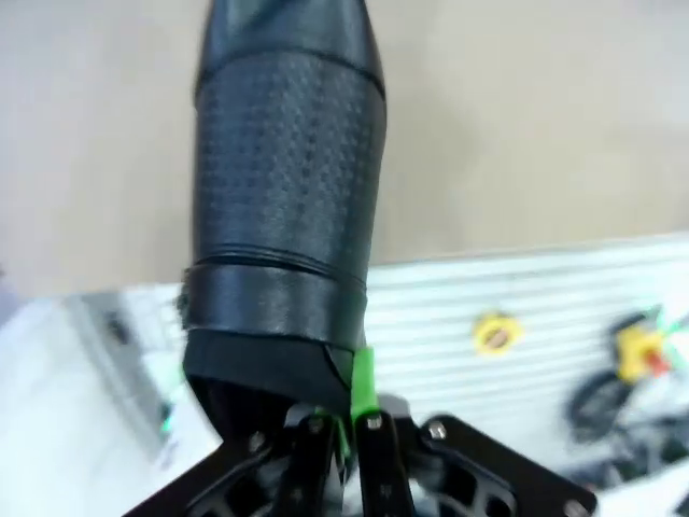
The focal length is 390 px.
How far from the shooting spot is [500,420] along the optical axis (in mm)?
607

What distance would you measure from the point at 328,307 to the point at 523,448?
0.722 m

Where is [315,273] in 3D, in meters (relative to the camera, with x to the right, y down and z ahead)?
(-0.009, 0.002, 0.116)

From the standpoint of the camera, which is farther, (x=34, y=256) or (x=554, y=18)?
(x=34, y=256)

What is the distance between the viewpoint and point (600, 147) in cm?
26.5

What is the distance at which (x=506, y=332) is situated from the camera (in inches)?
19.35

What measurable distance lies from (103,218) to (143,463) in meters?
1.976

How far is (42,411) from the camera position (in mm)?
1112

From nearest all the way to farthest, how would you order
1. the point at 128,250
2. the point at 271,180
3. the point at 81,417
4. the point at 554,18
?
the point at 271,180, the point at 554,18, the point at 128,250, the point at 81,417

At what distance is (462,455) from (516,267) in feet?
1.408

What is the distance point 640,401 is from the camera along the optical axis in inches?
22.62

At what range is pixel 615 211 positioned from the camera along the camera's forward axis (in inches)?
11.42

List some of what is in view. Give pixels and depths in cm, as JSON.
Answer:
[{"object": "held shoe", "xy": [285, 183], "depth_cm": 11.8}]

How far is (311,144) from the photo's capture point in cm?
12.0

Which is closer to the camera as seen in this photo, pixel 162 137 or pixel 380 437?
pixel 380 437

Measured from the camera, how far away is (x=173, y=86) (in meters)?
0.248

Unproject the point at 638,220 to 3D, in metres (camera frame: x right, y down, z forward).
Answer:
(0.274, -0.043, 0.293)

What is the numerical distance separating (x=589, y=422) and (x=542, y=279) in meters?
0.329
